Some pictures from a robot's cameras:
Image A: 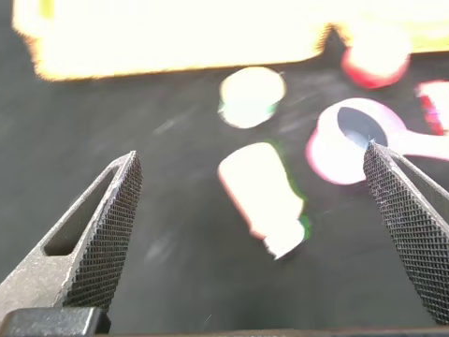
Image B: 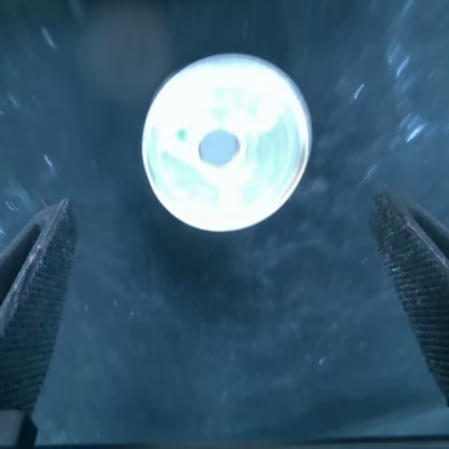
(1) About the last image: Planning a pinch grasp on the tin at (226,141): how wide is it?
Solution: 6.6 cm, roughly.
